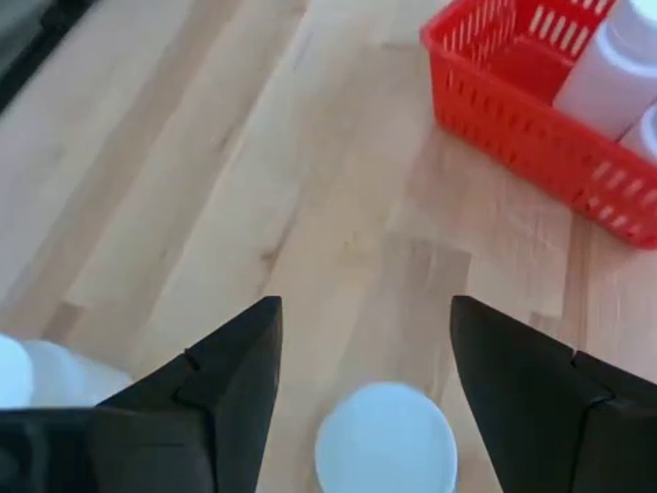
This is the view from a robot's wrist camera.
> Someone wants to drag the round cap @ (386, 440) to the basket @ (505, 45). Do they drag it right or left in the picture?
right
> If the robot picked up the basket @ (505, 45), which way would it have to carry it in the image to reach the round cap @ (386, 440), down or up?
down
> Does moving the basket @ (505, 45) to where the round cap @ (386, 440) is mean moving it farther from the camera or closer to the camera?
closer
